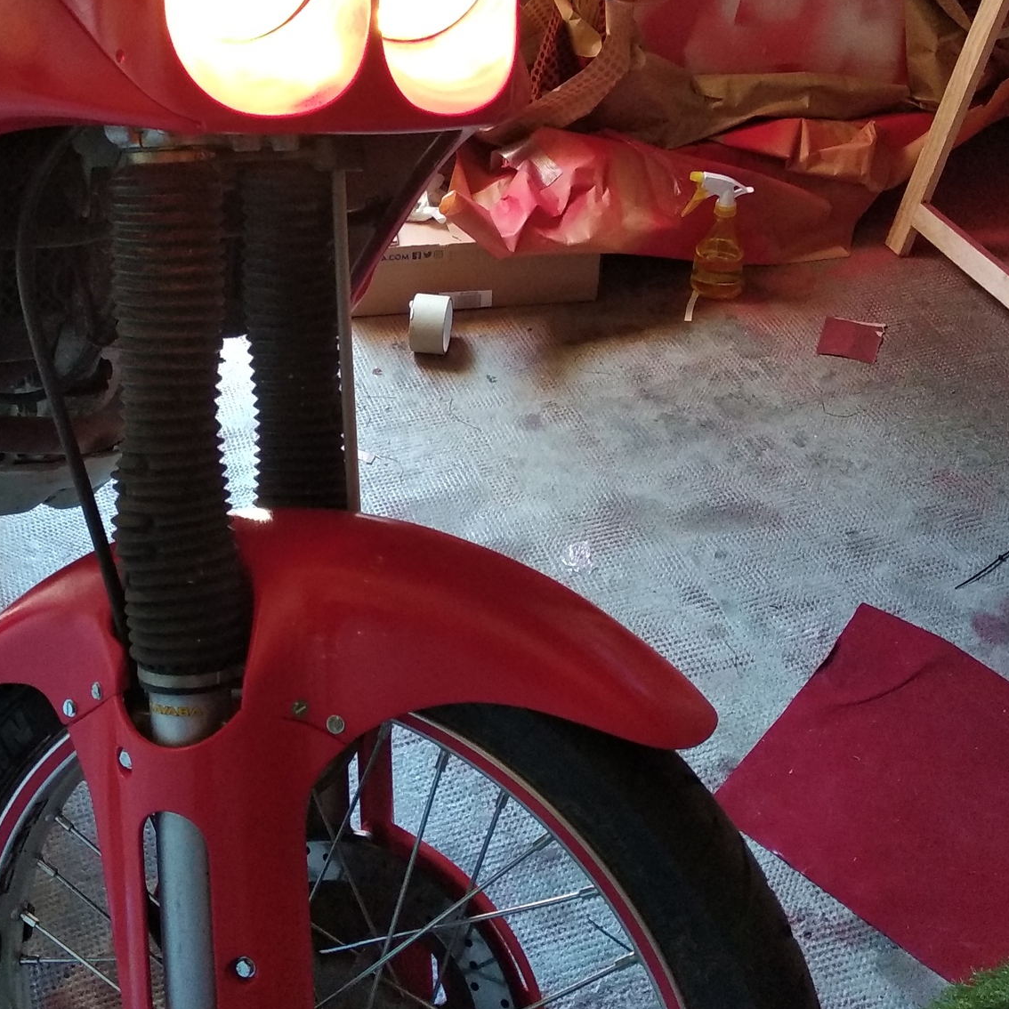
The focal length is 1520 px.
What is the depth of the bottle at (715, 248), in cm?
230.6
